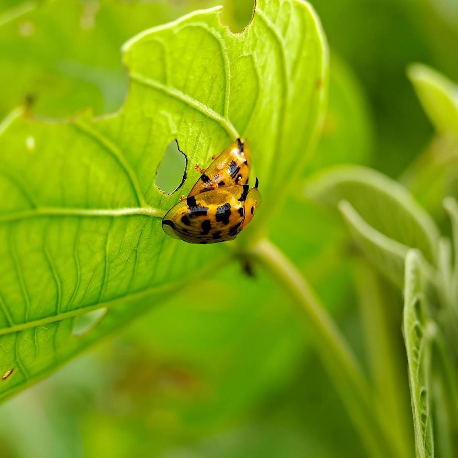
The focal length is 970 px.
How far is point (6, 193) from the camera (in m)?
0.10
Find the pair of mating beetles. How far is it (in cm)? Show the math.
Position in the image: (216, 199)
Opposite edges: (184, 240), (249, 148)
Size in pixels = √((249 − 184)² + (240 − 148)²) = 113 px
Real size ≈ 1.3 cm
Distance = focal length × real size / size in pixels = 970 × 1.3 / 113 = 11.2 cm
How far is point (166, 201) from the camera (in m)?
0.11
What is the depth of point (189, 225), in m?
0.11
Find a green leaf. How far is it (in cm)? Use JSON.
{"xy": [451, 119], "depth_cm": 14.8}
